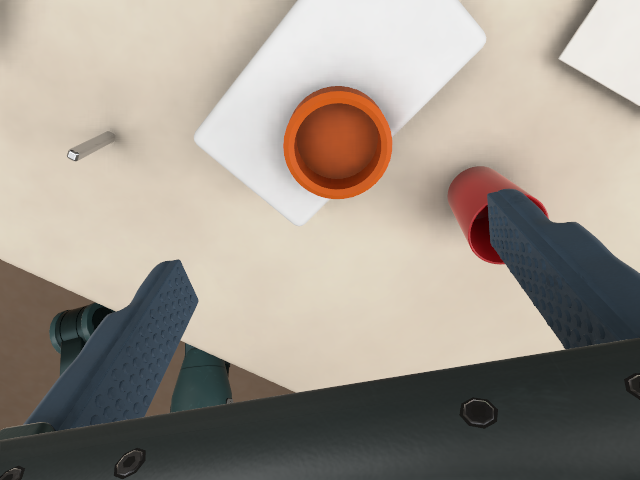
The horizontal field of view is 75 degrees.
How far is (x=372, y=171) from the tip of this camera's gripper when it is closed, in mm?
176

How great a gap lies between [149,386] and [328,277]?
1.293 feet

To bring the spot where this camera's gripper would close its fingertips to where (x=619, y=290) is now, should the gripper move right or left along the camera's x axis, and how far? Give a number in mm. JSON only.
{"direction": "right", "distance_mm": 56}

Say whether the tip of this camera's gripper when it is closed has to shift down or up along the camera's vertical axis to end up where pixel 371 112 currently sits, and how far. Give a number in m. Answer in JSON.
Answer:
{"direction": "up", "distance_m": 0.093}

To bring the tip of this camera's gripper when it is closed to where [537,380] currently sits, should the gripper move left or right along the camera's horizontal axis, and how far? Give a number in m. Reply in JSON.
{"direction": "right", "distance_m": 0.025}

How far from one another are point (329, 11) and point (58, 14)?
268mm

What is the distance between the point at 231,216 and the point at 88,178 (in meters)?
0.16

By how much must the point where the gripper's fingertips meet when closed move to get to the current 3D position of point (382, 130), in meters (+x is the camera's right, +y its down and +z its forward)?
(0.040, -0.082, 0.147)

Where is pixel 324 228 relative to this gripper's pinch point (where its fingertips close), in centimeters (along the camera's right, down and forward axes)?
(0.1, -1.7, 32.7)

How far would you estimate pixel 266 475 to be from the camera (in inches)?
2.16

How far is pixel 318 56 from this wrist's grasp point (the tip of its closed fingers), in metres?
0.21

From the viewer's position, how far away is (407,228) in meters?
0.48

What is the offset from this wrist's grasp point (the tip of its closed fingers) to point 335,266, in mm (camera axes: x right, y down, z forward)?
(14, 28, 350)

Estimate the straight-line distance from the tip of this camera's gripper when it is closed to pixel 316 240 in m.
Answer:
0.33

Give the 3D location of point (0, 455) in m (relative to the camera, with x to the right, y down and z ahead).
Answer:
(-0.053, 0.036, 0.070)

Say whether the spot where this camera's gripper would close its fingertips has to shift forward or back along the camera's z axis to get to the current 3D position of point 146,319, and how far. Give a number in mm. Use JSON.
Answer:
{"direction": "back", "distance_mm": 26}

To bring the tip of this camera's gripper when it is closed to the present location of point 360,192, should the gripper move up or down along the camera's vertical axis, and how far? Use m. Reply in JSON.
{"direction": "up", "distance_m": 0.040}

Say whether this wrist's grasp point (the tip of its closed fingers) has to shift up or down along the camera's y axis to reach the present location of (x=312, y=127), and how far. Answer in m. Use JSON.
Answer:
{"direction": "up", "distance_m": 0.091}

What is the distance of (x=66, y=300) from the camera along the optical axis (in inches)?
57.10

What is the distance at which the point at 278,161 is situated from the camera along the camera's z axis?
0.34 m
